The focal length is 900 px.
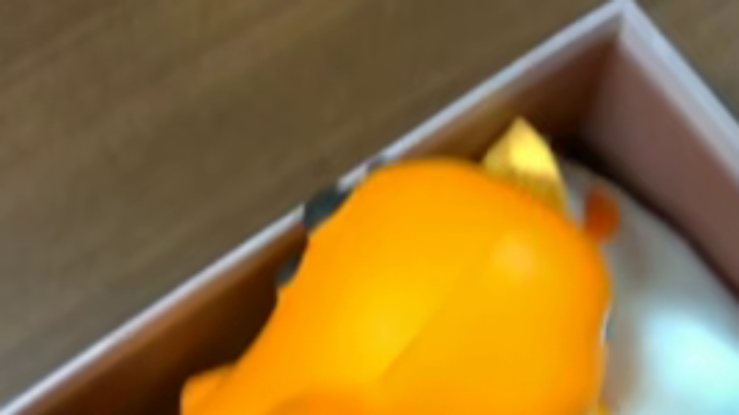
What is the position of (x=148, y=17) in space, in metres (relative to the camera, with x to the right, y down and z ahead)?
(-0.073, -0.063, 0.323)

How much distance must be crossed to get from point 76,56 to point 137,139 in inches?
1.47

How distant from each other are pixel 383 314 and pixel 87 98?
18.1 centimetres

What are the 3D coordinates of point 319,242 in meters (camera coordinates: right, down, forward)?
(-0.010, 0.008, 0.189)

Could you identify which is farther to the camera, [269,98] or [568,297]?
[269,98]

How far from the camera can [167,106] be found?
31.2cm

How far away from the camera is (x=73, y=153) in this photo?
0.311m

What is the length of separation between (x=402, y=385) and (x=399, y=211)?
35mm

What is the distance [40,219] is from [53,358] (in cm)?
4.6

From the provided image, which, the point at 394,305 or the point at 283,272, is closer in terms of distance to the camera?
the point at 394,305

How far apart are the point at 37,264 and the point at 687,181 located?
20.3 cm

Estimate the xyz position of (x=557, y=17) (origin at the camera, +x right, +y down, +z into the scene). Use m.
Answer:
(0.065, -0.064, 0.308)

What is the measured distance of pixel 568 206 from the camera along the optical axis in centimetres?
21.5

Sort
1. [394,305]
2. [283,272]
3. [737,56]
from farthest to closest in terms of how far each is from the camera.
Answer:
[737,56] → [283,272] → [394,305]

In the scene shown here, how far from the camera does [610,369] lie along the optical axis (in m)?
0.203

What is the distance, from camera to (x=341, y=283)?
7.00 inches

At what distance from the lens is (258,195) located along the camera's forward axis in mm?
300

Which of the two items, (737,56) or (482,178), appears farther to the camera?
(737,56)

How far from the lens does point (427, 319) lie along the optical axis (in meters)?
0.171

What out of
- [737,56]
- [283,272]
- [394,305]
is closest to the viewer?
[394,305]

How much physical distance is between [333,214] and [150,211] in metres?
0.126

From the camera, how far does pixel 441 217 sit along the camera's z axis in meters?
0.177

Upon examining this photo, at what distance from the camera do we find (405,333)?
0.560 ft
